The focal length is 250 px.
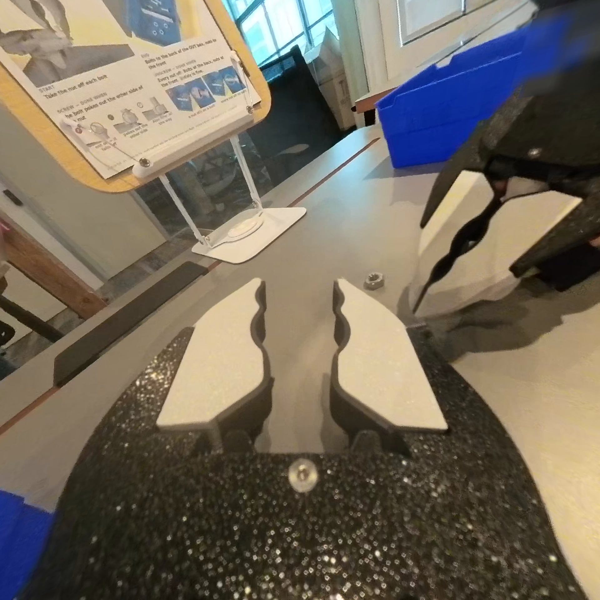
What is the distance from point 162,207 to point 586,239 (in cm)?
412.4

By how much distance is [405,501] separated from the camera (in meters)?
0.046

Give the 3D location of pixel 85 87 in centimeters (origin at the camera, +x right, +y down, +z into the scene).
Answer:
(-26.4, -26.3, 31.0)

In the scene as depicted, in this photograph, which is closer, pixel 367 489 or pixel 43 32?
pixel 367 489

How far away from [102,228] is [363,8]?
13.719 ft

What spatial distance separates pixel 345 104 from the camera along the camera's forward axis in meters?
3.645

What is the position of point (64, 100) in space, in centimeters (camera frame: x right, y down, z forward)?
(-28.2, -23.8, 30.1)

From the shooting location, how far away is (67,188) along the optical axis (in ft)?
9.100

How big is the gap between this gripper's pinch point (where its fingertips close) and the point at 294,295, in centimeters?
13.4

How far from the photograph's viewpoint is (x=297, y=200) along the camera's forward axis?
513 millimetres

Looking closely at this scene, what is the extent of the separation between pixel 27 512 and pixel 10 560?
0.88 inches

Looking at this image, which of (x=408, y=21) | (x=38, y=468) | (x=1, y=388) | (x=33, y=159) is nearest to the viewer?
(x=38, y=468)

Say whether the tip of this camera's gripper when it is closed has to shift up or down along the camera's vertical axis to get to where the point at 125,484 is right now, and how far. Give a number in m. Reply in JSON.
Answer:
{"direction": "down", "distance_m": 0.047}

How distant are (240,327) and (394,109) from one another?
431mm

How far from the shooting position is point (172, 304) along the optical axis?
0.378m

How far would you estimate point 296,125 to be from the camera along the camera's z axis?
3.900 feet

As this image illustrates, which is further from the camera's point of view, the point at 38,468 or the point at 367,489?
the point at 38,468

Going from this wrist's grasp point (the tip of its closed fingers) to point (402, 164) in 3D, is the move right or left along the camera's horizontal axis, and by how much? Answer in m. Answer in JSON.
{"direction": "right", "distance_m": 0.173}

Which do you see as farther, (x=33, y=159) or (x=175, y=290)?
(x=33, y=159)

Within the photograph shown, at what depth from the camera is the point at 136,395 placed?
0.069m

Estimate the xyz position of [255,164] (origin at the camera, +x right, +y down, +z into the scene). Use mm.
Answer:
(-614, -1860, 3448)

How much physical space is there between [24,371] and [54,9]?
1.614ft

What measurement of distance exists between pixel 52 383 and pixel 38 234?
3.435 meters

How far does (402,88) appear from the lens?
413mm

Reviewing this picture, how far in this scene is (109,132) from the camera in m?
0.324

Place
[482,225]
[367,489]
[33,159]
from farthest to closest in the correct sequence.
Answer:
[33,159] → [482,225] → [367,489]

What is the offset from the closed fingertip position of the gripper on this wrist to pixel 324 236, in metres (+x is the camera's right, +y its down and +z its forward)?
(0.034, -0.080, 0.211)
